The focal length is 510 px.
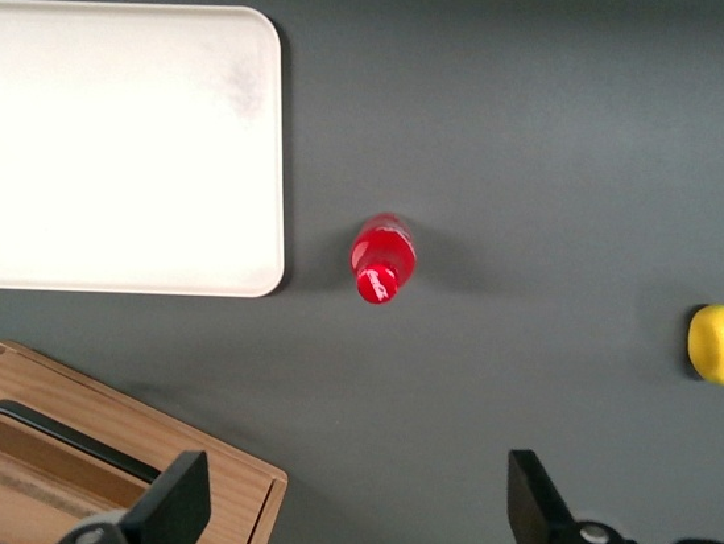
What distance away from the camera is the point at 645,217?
0.485 meters

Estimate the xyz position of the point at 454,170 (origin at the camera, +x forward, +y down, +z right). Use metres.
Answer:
(0.486, -0.097, 0.089)

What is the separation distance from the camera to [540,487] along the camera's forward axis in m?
0.112

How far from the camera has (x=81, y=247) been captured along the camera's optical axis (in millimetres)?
523

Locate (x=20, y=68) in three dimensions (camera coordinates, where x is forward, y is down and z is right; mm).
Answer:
(489, -190, -317)

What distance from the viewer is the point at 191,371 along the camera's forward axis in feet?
1.796

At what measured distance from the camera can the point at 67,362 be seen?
554 mm

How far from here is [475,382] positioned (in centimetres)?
53.3

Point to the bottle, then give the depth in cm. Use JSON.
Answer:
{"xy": [381, 258], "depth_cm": 34.0}

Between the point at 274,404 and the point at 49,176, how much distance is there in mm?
320

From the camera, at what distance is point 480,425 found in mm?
544

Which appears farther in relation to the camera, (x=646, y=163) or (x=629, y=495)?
(x=629, y=495)

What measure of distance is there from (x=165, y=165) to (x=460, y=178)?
0.285 m

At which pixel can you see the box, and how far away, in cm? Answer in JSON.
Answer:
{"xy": [102, 469], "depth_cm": 44.7}

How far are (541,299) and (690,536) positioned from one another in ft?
1.146

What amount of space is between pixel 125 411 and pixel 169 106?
0.311m

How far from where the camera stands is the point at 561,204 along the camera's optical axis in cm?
48.7

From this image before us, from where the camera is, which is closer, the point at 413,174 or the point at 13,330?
the point at 413,174
